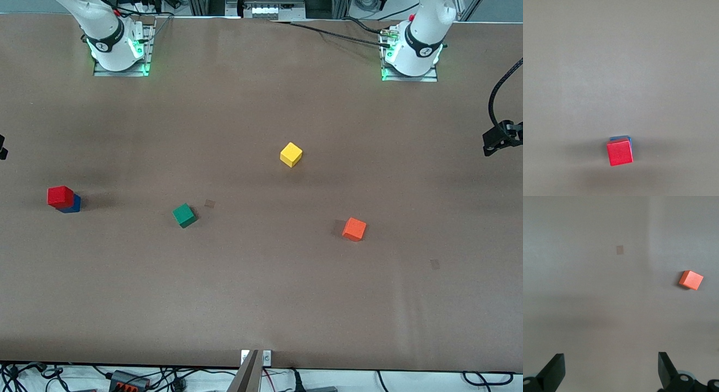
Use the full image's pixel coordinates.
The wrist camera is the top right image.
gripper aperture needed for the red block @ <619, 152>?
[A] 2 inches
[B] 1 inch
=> [A]
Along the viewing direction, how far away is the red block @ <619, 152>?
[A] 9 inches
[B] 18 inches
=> [B]
